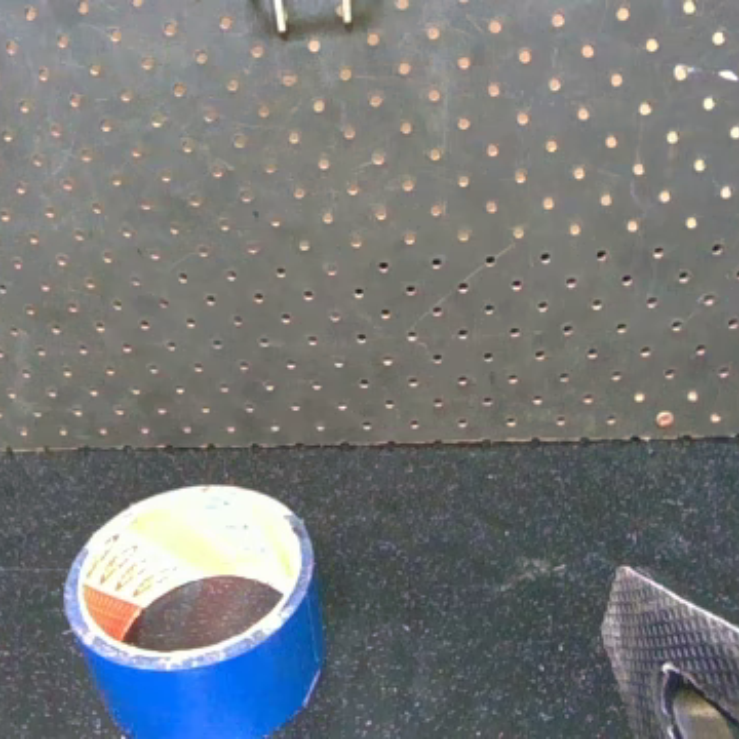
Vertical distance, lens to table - 22.9 cm
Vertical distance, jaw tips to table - 15.2 cm
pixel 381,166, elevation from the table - 14.9 cm
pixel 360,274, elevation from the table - 9.8 cm
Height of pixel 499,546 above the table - 0.0 cm
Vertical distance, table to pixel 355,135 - 16.3 cm
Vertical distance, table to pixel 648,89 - 17.2 cm
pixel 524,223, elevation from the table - 11.9 cm
